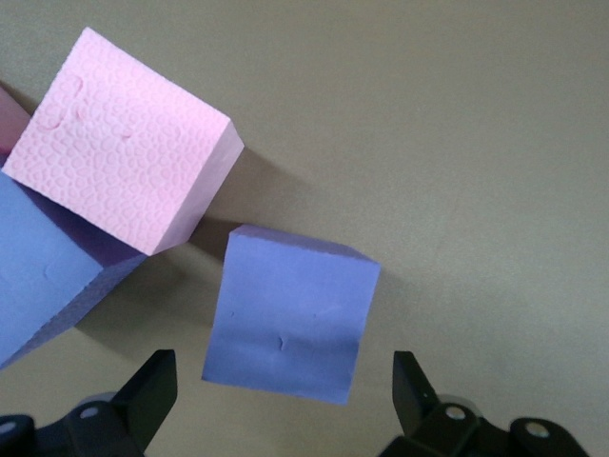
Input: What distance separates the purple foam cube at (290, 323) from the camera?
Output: Around 132 mm.
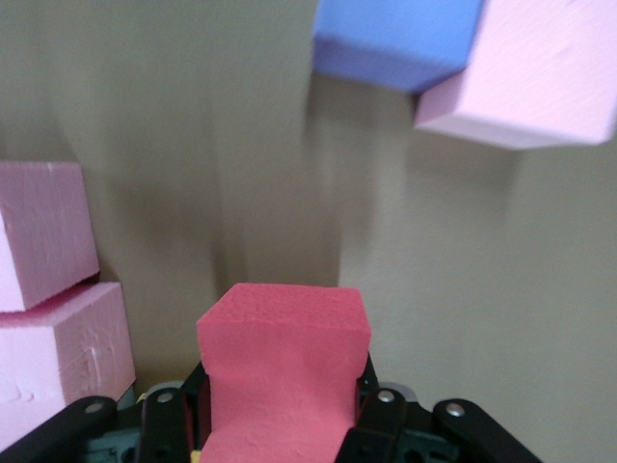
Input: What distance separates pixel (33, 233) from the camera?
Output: Around 167 mm.
